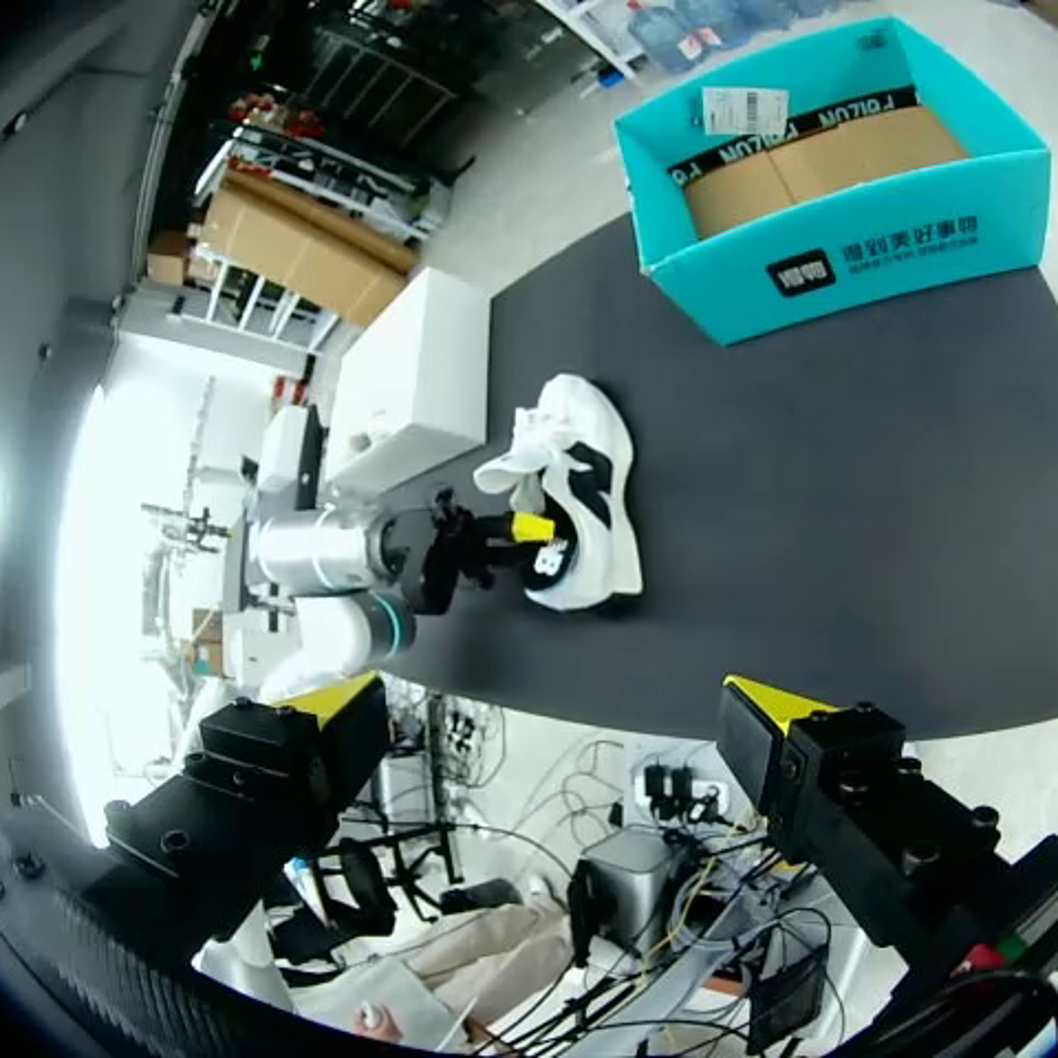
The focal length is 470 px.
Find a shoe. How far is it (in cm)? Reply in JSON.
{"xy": [565, 468], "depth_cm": 46.7}
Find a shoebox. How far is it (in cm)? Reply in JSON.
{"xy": [840, 170], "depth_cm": 35.5}
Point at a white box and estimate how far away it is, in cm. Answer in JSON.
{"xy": [393, 441], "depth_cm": 70.3}
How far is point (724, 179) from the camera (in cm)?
46.5
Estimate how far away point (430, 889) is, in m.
1.92
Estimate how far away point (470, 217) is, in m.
2.78
